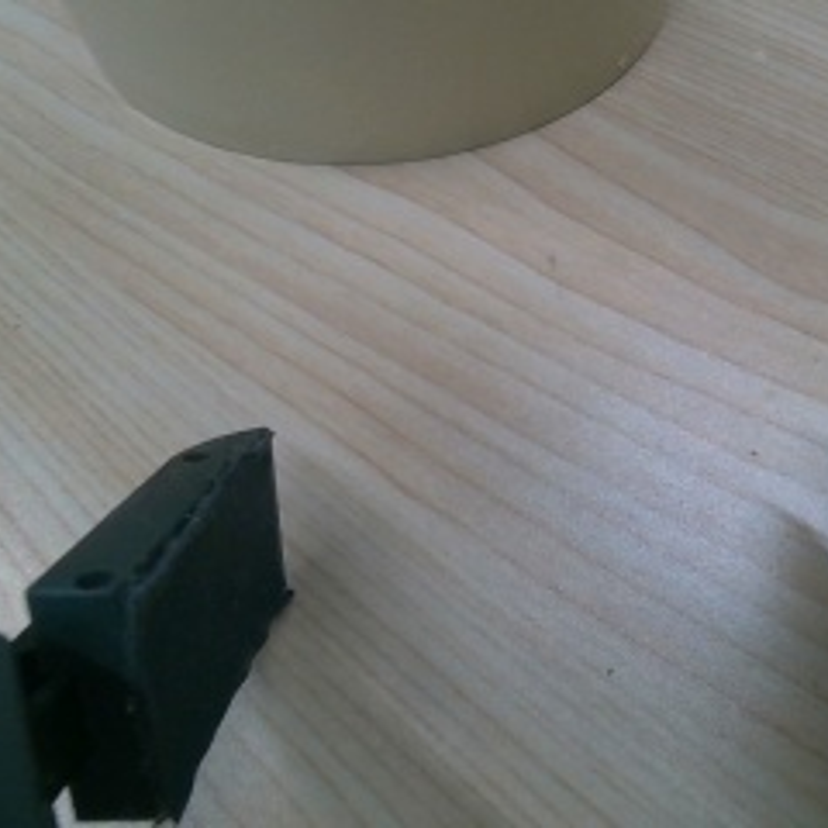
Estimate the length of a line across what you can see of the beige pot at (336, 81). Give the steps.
Real size ≈ 9.8 cm
Edges: (112, 81), (612, 81)
Size in the image = 612 - 112 = 500 px
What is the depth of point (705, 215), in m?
0.14
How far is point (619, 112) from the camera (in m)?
0.15
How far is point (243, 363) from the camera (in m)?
0.12
